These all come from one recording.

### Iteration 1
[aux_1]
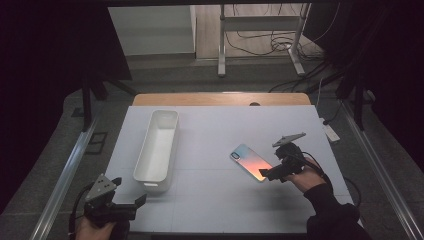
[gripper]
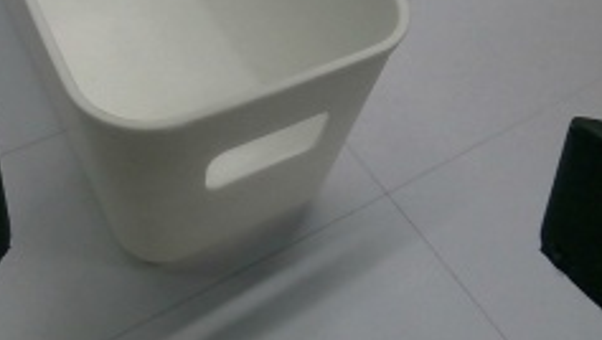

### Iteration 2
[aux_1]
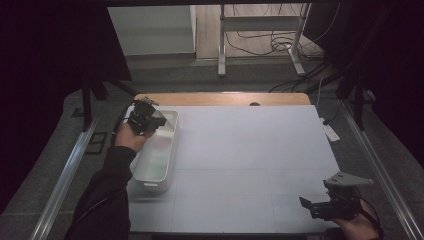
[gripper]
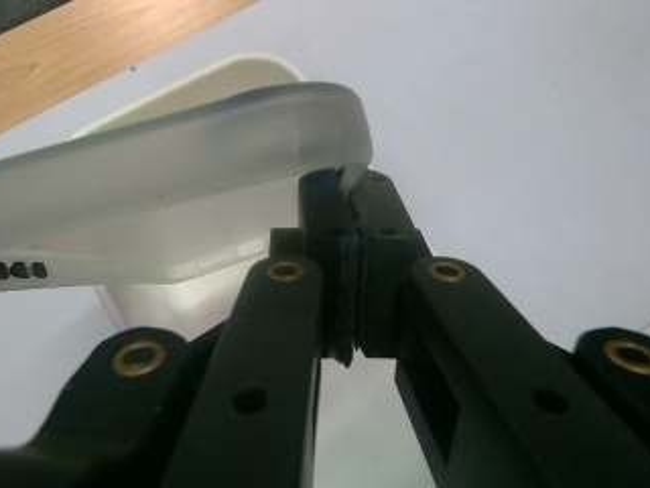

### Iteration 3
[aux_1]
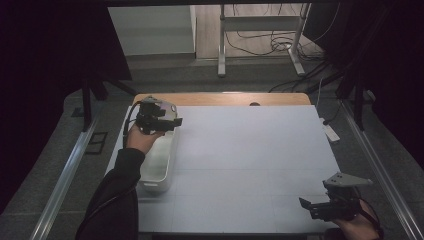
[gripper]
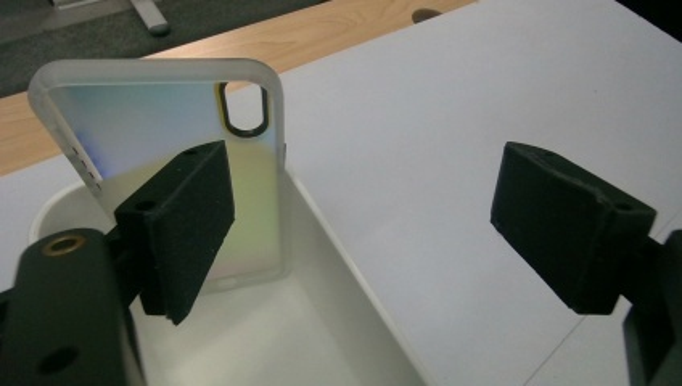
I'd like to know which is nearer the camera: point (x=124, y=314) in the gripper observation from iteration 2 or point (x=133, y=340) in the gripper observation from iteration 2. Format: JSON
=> {"result": "point (x=133, y=340) in the gripper observation from iteration 2"}
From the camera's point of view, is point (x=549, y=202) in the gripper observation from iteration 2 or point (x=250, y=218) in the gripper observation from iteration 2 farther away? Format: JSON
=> {"result": "point (x=549, y=202) in the gripper observation from iteration 2"}
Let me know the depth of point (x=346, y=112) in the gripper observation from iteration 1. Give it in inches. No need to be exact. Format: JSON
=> {"result_in": 7}
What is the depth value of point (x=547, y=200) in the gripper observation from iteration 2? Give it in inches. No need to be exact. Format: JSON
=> {"result_in": 10}
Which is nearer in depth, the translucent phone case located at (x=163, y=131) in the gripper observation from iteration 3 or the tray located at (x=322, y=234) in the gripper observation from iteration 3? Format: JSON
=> {"result": "translucent phone case"}
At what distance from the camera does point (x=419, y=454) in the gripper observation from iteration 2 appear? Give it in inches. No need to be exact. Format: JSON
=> {"result_in": 8}
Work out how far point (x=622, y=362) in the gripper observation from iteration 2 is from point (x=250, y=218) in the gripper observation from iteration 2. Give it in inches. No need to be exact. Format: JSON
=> {"result_in": 5}
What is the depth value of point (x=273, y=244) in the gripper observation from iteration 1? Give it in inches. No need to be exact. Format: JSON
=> {"result_in": 9}
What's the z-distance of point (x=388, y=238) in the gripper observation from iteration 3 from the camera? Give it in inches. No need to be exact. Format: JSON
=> {"result_in": 10}
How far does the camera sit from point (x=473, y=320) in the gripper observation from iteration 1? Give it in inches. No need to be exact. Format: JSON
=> {"result_in": 8}
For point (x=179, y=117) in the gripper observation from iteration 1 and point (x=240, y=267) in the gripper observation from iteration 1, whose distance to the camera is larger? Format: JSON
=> {"result": "point (x=240, y=267) in the gripper observation from iteration 1"}
